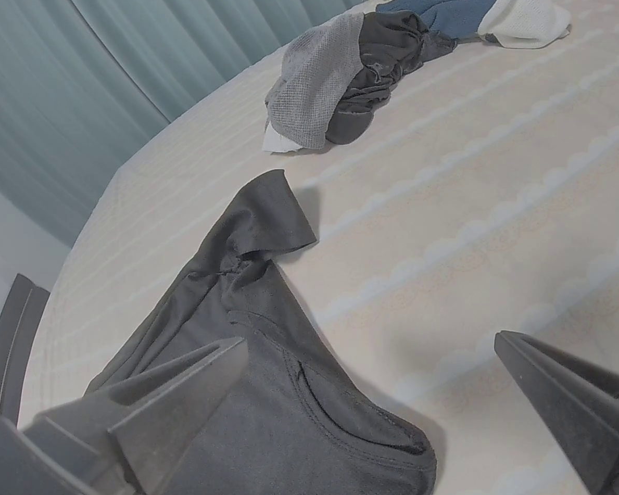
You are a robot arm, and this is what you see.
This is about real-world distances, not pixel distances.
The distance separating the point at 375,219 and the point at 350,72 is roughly 21.4 cm.
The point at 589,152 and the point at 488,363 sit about 19.1 cm from each other.
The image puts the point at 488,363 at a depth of 13.2 cm.
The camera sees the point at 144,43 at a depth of 108.2 cm.
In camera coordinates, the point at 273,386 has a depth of 19.9 cm.
